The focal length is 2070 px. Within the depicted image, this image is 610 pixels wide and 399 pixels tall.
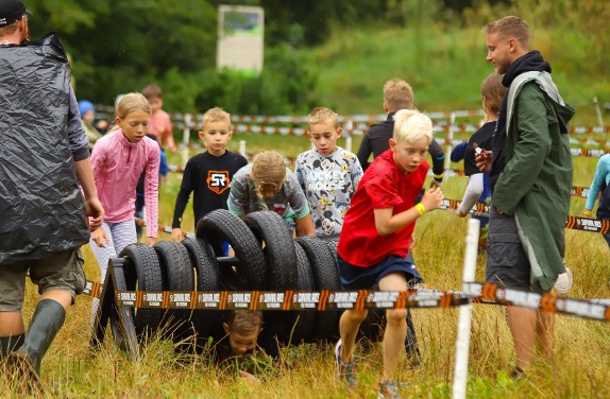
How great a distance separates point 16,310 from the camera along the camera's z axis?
37.9 ft

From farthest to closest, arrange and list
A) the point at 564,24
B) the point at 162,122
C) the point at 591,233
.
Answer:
the point at 564,24
the point at 162,122
the point at 591,233

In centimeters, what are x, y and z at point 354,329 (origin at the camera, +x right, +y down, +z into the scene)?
(28, 74, 1173)

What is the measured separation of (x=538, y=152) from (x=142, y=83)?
56.7m

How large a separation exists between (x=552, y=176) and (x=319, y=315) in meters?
2.16

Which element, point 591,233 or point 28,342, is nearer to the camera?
point 28,342

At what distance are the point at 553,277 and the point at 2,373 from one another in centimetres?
306

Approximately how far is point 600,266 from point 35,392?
726cm

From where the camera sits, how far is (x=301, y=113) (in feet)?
208

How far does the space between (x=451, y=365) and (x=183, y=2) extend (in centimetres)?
5888

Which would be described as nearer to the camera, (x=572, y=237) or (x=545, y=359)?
(x=545, y=359)

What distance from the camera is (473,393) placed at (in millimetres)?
10801

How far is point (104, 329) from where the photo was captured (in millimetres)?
13364

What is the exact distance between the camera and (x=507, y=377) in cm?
1110

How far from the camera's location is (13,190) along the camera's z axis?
432 inches

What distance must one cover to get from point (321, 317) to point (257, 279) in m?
0.68

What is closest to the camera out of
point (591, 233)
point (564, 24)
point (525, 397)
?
point (525, 397)

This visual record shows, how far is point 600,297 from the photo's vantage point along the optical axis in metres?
15.3

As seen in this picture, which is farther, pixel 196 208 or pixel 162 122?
pixel 162 122

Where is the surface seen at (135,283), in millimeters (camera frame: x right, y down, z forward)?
(-1157, 577, 14113)

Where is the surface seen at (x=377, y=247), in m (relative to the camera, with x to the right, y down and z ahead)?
(0.40, 0.27, 11.36)

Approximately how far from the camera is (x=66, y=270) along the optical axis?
461 inches

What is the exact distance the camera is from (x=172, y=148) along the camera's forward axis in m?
29.6
